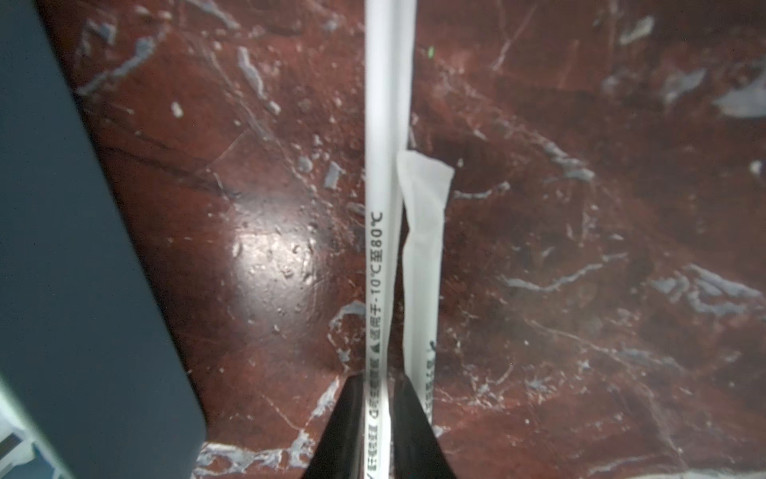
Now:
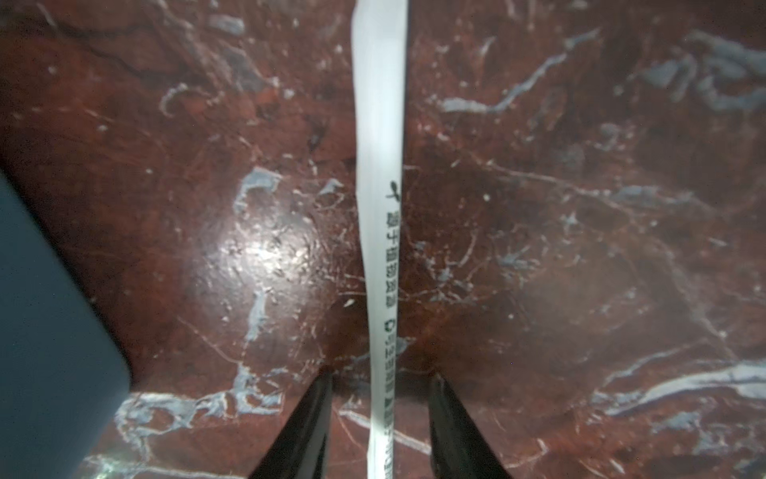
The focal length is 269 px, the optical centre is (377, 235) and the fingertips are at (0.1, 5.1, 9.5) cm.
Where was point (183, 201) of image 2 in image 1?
[289, 315]
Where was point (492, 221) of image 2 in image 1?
[527, 358]
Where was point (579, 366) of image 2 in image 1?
[571, 460]
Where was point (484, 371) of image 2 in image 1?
[498, 456]
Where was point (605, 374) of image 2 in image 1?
[590, 467]
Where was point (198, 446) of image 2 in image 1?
out of view
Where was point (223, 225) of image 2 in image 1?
[317, 335]
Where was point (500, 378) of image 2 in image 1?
[510, 462]
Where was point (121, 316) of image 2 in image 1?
[210, 386]
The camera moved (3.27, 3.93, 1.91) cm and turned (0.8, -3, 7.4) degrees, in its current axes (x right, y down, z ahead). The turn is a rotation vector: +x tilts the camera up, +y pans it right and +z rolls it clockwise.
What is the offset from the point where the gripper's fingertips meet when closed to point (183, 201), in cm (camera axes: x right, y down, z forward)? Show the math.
Same point in image 1: (289, 315)
Lens distortion: small
Corrected for the turn = (289, 315) rotated by (-0.8, 3, -7.4) degrees = (315, 328)
Disparity in x = 315 - 183 = 132 px
Pixels from centre = 315 - 377 = -62 px
Depth = (focal length × move right - pixels from centre × move ahead) / disparity = (269 × 3.27 - (-62) × 1.91) / 132 = (879.63 - (-118.42)) / 132 = 998.05 / 132 = 7.6 cm
Right of the camera = (x - centre x) × depth / focal length = (183 - 377) × 7.6 / 269 = -5.5 cm
Down from the camera = (y - centre y) × depth / focal length = (201 - 235) × 7.6 / 269 = -1.0 cm
Offset = (right, down, depth) - fingertips = (-5.5, -1.0, 7.6) - (0.1, 5.1, 9.5) = (-5.6, -6.1, -1.9) cm
If I closed now, would that point be between the fingertips? no
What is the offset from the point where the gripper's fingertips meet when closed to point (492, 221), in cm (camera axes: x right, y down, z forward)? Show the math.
Same point in image 1: (527, 358)
Lens distortion: small, but non-square pixels can throw off triangulation
Depth by eye ≈ 7.6 cm
Right of the camera = (x - centre x) × depth / focal length = (492 - 377) × 7.6 / 269 = 3.2 cm
Down from the camera = (y - centre y) × depth / focal length = (221 - 235) × 7.6 / 269 = -0.4 cm
Offset = (right, down, depth) - fingertips = (3.2, -0.4, 7.6) - (0.1, 5.1, 9.5) = (3.1, -5.5, -1.9) cm
If I closed now, would that point be between the fingertips? no
